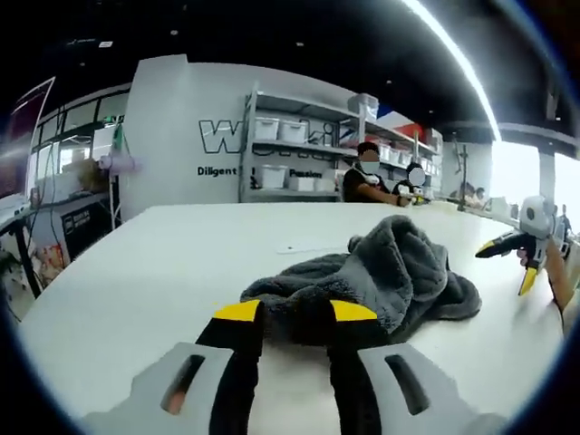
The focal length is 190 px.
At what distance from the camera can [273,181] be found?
2261 mm

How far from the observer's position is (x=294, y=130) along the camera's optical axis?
79.86 inches

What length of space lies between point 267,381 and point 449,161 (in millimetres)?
6438

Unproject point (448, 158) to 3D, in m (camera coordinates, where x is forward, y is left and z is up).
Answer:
(4.169, -4.658, 1.774)

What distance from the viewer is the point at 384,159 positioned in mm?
2800

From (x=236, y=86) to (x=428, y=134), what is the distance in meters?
4.800

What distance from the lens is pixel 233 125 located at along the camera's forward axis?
2.297m

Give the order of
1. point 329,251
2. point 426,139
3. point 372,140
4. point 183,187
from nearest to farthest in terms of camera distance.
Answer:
point 329,251
point 183,187
point 372,140
point 426,139

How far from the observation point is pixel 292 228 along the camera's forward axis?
538mm

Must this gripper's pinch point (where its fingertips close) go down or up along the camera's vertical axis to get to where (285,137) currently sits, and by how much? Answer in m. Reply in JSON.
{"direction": "up", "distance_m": 0.953}

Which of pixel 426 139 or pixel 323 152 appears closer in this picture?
pixel 323 152

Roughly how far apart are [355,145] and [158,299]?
11.158 feet

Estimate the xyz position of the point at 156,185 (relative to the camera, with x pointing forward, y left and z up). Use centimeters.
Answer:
(193.9, 171.8, 39.9)

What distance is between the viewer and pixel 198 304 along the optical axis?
0.638 ft

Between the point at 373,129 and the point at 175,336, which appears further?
the point at 373,129

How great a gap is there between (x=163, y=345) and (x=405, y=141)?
4257mm

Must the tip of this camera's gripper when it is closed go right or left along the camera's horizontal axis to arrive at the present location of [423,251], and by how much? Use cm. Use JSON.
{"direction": "right", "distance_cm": 14.5}

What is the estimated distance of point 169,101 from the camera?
1748 millimetres

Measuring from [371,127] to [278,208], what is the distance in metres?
2.717

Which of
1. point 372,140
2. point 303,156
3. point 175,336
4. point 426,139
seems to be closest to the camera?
point 175,336

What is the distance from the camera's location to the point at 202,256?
1.062ft

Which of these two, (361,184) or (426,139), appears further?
(426,139)

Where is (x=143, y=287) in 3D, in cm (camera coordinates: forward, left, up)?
(19.5, 21.0, -9.9)

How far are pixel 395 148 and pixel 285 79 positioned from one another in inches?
107.96

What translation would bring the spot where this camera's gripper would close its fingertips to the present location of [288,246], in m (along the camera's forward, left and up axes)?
(0.285, 0.008, -0.011)

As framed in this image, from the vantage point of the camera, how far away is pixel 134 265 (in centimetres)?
24.3

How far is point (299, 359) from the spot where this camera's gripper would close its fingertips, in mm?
75
